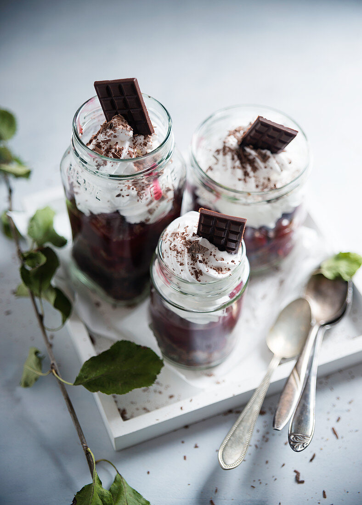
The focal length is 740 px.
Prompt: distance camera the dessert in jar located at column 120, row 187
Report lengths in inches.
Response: 18.0 in

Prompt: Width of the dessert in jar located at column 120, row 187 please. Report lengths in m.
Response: 0.075 m

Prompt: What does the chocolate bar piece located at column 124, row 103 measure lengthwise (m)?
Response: 0.044 m

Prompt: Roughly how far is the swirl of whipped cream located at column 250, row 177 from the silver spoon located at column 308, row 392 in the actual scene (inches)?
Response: 5.9 in

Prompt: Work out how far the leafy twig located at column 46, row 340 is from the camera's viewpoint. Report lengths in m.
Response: 0.524 m

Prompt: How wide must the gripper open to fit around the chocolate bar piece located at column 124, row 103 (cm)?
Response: 2.8 cm

